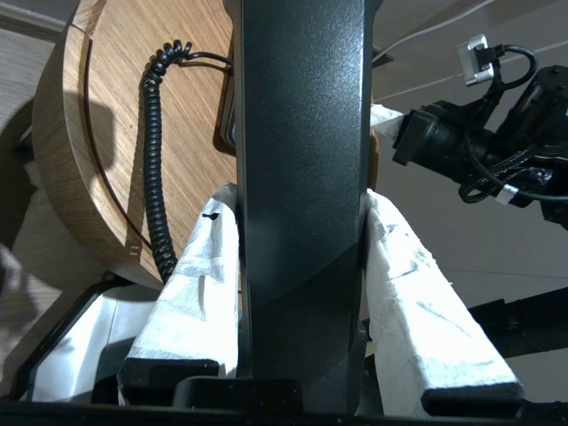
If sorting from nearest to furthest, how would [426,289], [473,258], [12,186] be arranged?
1. [426,289]
2. [12,186]
3. [473,258]

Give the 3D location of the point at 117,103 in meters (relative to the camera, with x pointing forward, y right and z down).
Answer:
(0.320, -0.141, -0.093)

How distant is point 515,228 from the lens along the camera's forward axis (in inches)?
35.81

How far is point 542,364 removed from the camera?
0.811 meters

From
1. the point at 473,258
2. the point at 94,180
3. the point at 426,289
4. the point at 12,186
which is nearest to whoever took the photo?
the point at 426,289

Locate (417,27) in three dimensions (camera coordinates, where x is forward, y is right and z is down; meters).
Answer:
(0.783, 0.265, -0.370)

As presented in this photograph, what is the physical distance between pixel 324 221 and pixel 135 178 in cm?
24.5

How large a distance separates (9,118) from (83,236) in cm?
57.6

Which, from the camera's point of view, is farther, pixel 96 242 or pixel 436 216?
pixel 436 216

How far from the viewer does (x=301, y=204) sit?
0.394 feet

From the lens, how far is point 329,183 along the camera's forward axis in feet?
0.389

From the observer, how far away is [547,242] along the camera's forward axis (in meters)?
0.861

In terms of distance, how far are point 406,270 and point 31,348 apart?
90.8 centimetres

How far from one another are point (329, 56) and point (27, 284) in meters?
0.866

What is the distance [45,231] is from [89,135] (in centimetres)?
60.4

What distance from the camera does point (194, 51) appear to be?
0.365 m

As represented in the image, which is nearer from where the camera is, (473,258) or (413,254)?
(413,254)

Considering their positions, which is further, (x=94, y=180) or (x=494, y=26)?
(x=494, y=26)

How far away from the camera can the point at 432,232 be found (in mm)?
1056

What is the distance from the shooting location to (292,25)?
110 millimetres

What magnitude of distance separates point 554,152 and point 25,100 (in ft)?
2.898

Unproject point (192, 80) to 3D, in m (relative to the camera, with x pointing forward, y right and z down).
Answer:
(0.364, -0.087, -0.127)

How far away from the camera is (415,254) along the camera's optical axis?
105 millimetres
